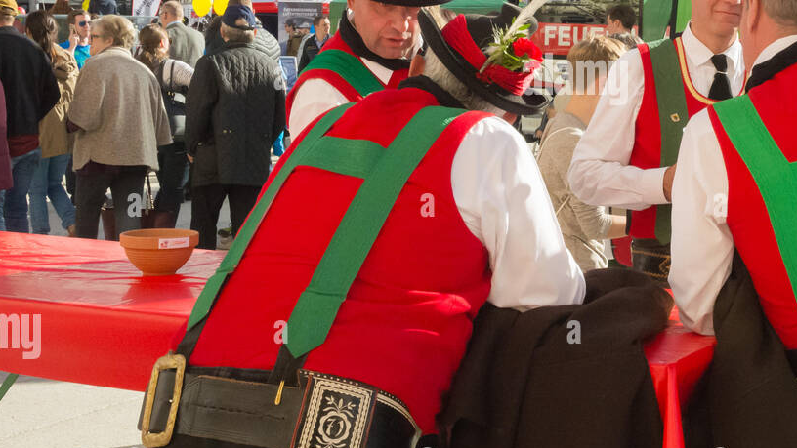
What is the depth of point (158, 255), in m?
3.402
